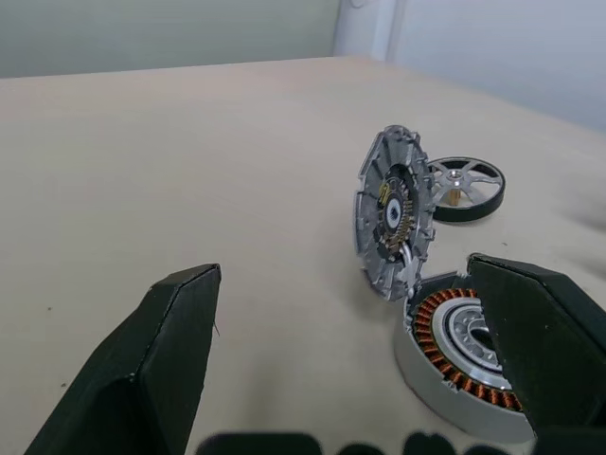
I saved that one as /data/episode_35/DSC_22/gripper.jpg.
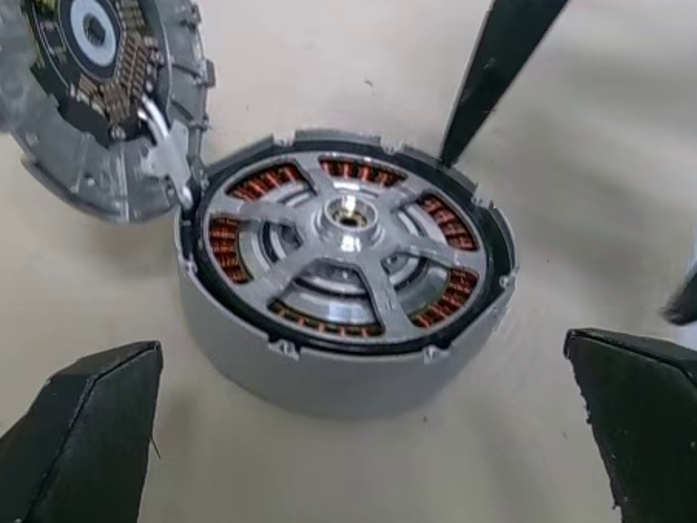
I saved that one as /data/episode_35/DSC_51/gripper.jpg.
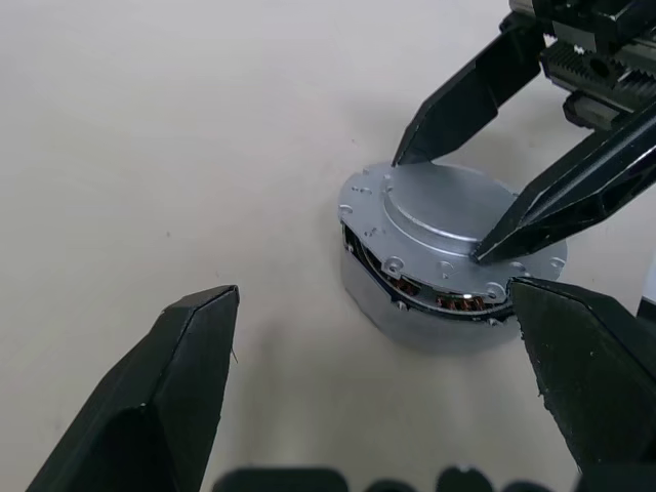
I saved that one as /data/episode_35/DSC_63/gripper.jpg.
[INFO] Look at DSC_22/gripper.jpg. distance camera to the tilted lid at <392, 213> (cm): 18.1
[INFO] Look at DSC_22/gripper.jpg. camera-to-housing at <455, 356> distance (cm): 16.6
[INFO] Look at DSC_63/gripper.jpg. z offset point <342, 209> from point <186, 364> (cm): 8.5
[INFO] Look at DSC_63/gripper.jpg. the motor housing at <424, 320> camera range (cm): 14.1
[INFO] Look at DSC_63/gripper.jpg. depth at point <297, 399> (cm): 13.4
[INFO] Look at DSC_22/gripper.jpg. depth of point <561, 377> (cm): 6.8
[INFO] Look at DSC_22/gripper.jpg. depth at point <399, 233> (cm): 18.6
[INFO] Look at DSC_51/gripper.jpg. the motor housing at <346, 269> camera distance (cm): 15.0
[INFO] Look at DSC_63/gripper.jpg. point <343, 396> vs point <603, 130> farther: point <343, 396>
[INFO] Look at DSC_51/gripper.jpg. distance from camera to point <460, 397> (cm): 15.9
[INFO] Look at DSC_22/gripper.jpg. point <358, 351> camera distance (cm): 19.7
